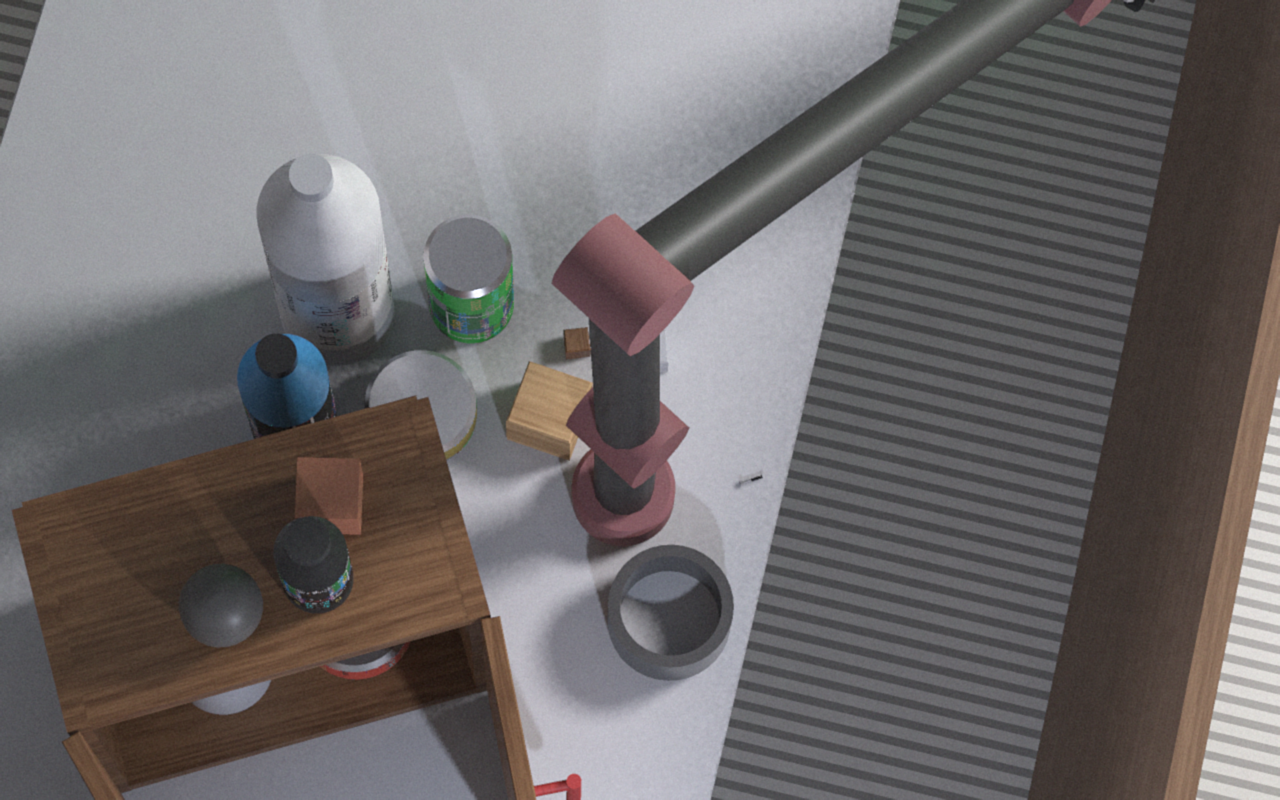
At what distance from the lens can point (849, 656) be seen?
3.382 meters

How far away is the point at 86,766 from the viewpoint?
2.408 m

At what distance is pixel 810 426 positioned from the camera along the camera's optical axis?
3445 mm

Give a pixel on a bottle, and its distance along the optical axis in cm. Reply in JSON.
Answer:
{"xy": [327, 256], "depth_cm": 251.9}

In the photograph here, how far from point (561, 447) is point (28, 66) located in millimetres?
531

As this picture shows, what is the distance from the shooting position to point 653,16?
2838 millimetres

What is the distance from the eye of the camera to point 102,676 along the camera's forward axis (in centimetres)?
242.6

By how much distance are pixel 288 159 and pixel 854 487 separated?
0.840m

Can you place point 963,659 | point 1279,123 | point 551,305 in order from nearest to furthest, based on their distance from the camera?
1. point 1279,123
2. point 551,305
3. point 963,659

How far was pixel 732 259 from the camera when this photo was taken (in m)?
2.782

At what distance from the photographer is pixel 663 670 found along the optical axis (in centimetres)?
265.3

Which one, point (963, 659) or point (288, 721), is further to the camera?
point (963, 659)

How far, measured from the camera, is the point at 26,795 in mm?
2652

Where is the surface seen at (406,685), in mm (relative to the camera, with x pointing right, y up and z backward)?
(-175, -214, -2665)

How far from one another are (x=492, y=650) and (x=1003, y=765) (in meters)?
1.035

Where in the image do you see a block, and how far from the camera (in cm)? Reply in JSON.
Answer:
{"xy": [576, 343], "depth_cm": 274.0}

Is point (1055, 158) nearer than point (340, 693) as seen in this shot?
No

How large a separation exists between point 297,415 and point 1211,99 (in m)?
0.983

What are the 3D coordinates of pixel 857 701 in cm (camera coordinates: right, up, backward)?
(20.6, -28.5, -337.0)
